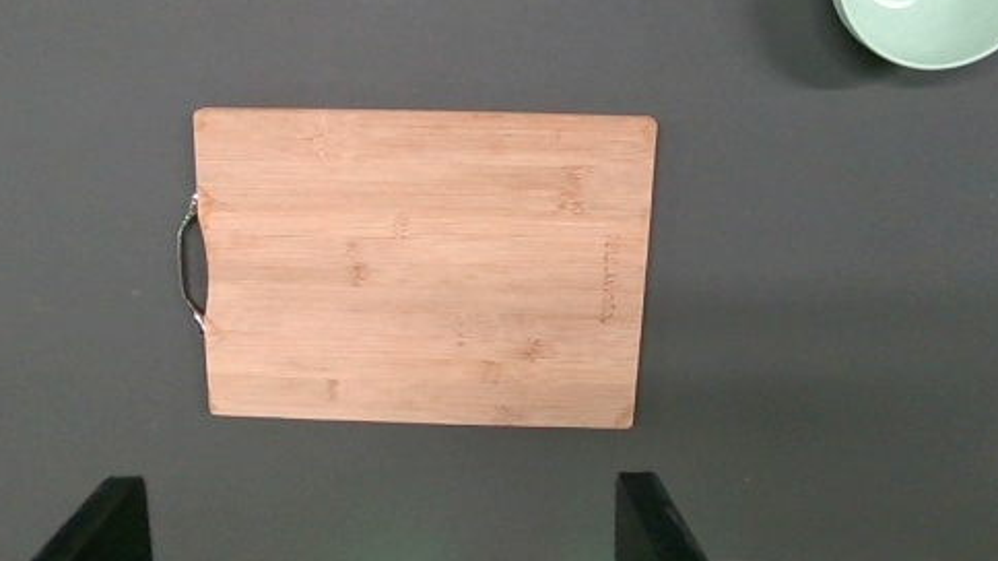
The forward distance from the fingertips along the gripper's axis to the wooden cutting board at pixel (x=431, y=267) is 43.1cm.
